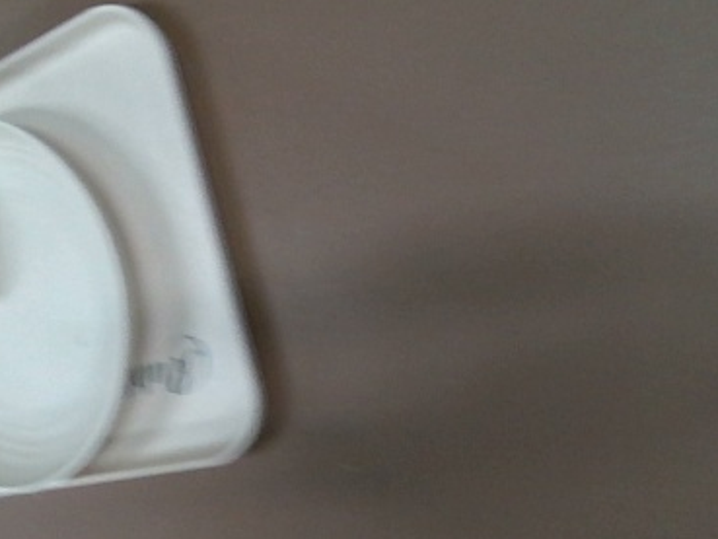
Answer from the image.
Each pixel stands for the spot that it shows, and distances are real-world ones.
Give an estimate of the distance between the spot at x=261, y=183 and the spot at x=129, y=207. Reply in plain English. Roughly 7.4 cm in a straight line.
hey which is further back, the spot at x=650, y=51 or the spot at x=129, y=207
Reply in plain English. The more distant is the spot at x=129, y=207.
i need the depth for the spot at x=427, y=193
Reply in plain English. The camera is 30.9 cm from the spot at x=427, y=193.
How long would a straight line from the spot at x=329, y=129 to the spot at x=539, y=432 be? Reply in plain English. Approximately 15.0 cm.
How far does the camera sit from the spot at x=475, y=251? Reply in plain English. It's roughly 30.4 cm from the lens.
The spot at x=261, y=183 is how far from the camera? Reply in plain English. It's roughly 33.7 cm from the lens.
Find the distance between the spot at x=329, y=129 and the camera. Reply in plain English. It's about 32.3 cm away.
